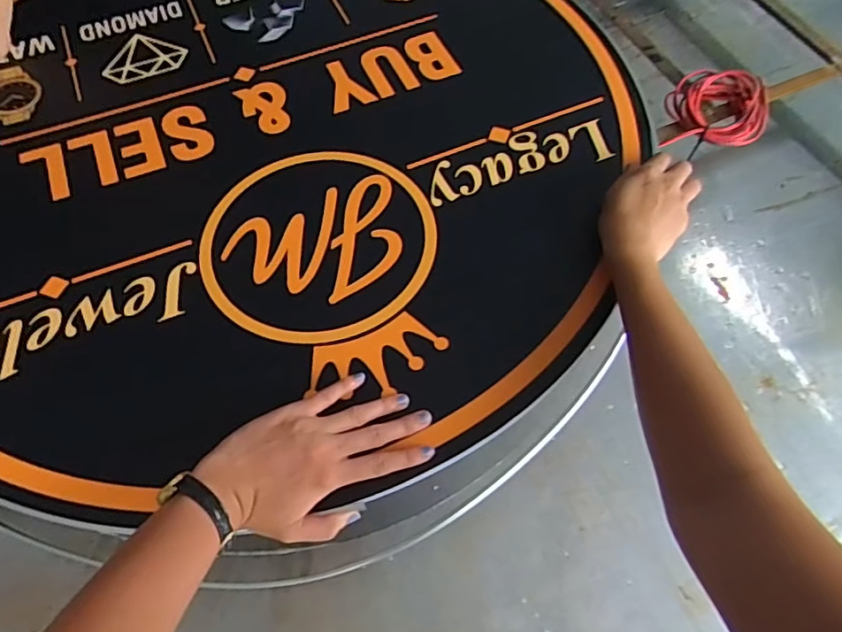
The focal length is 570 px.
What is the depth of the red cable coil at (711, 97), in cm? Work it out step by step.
Edges: (664, 106), (769, 106)
True size ≈ 14.2 cm
Size in the image = 769 − 664 = 105 px
Depth = focal length × true size / size in the image = 570 × 14.2 / 105 = 77.1 cm
